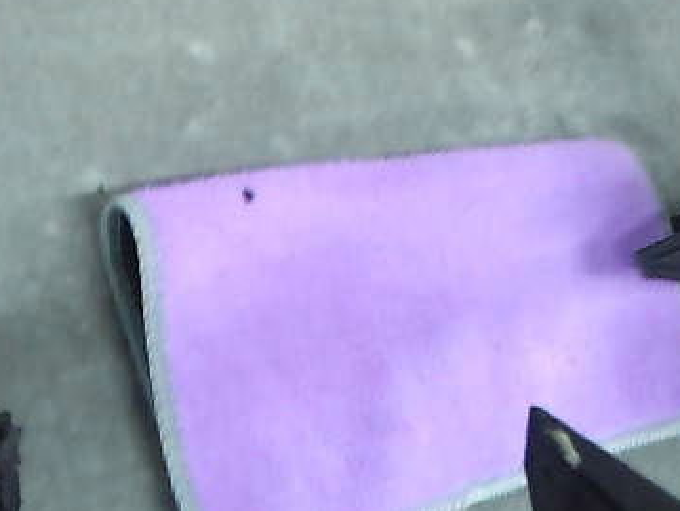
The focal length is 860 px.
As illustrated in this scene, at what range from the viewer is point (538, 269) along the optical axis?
0.35 meters

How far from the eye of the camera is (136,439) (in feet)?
0.83

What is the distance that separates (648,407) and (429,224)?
11.9 cm

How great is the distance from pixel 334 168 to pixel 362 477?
0.353 ft

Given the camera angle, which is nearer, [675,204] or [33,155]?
[33,155]

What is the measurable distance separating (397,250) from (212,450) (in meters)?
0.10

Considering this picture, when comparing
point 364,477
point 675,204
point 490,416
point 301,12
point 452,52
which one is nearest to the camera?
point 364,477

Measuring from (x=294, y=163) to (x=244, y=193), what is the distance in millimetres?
40

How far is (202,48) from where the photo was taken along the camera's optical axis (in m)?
0.31

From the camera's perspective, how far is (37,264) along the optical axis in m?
0.25

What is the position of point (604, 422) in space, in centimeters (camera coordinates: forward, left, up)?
(34.4, -10.1, -6.4)

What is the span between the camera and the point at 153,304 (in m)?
0.25

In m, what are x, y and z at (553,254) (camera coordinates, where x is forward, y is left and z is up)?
(0.358, -0.086, 0.001)

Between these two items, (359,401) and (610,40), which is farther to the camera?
(610,40)

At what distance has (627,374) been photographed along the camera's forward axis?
1.179 feet

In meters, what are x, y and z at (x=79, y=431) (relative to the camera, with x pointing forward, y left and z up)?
(0.244, 0.074, -0.050)

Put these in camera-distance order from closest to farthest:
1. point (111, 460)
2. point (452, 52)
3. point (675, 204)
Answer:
point (111, 460) → point (452, 52) → point (675, 204)

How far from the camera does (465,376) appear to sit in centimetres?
31.5

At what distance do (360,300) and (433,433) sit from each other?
5.1 centimetres

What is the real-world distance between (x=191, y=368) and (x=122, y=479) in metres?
0.04

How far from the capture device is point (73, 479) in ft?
0.79

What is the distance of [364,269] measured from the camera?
30.4 centimetres

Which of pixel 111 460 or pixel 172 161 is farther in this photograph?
pixel 172 161
